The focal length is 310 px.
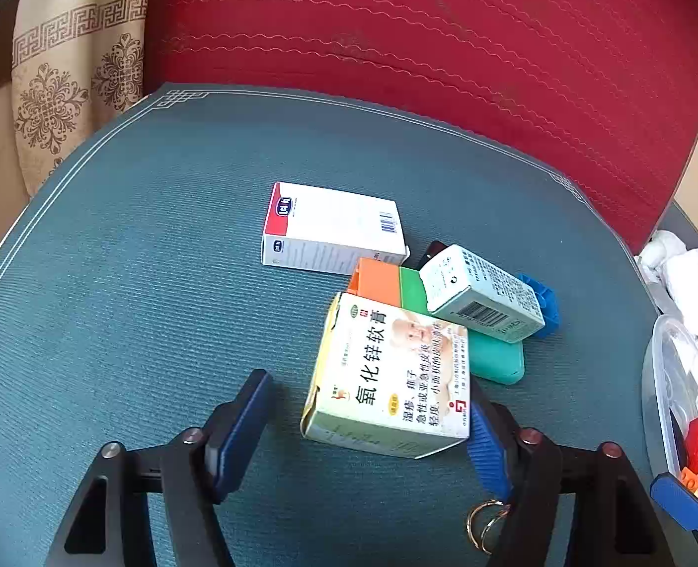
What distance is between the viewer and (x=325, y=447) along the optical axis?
0.108 m

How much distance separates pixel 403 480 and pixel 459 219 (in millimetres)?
202

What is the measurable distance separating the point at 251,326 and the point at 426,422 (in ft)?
0.289

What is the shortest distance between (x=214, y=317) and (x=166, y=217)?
86mm

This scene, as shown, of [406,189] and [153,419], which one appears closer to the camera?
[153,419]

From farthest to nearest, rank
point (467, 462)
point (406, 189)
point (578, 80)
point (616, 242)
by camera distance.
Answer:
point (578, 80) > point (616, 242) > point (406, 189) > point (467, 462)

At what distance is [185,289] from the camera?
138mm

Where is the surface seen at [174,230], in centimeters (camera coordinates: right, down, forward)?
(-10.6, -3.3, 16.1)

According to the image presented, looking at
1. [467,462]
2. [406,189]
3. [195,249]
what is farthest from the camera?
[406,189]

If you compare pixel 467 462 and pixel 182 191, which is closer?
pixel 467 462

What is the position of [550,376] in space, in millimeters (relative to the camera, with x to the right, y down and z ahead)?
(126, 57, 154)

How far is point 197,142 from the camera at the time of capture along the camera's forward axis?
0.771ft

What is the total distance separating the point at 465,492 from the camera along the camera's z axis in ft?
0.338

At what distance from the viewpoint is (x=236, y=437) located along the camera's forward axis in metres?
0.074

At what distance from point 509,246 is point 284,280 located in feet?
0.621

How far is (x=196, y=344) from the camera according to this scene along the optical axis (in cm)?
12.2

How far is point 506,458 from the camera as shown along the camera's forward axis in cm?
6.4

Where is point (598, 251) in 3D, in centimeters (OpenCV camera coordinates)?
(32.4, -4.6, 29.8)

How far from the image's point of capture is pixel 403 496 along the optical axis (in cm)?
9.9

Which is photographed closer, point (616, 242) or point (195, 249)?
point (195, 249)

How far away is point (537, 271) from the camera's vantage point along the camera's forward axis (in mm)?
222

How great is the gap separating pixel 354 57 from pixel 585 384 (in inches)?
21.14

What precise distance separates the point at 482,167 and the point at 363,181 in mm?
197
